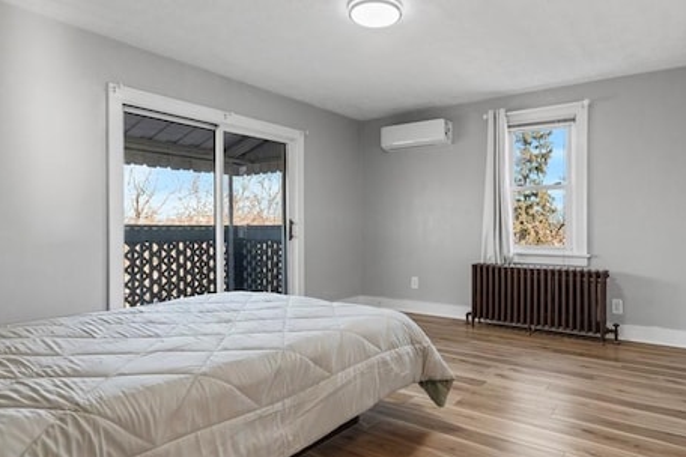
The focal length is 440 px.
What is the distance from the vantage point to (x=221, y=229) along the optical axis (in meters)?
4.16

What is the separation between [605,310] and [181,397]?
12.3 feet

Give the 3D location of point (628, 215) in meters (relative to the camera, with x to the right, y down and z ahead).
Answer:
(2.65, -0.12, 3.87)

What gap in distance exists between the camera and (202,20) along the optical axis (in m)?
2.98

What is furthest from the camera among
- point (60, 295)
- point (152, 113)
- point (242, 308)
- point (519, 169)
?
point (519, 169)

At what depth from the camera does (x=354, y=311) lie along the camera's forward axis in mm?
2427

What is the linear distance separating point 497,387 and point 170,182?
303 cm

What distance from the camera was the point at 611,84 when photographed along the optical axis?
3.93 m

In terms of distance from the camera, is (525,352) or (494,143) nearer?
(525,352)

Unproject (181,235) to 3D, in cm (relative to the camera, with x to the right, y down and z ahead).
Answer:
(-137, 6, 393)

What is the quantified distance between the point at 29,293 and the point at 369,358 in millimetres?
2257

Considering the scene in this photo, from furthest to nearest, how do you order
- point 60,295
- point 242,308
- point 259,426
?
point 60,295 → point 242,308 → point 259,426

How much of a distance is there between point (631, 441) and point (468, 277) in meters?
2.83

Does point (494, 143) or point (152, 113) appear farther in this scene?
point (494, 143)

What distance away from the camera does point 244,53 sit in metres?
3.53

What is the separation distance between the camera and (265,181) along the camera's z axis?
15.4ft

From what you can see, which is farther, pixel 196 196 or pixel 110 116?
pixel 196 196

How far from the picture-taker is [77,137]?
3186 mm

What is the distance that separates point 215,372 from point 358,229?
4.21m

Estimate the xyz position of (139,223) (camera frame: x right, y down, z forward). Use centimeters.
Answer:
(-160, -4, 366)

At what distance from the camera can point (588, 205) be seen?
4084mm

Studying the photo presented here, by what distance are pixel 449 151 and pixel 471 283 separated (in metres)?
1.53

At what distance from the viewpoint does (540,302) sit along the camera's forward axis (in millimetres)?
4130
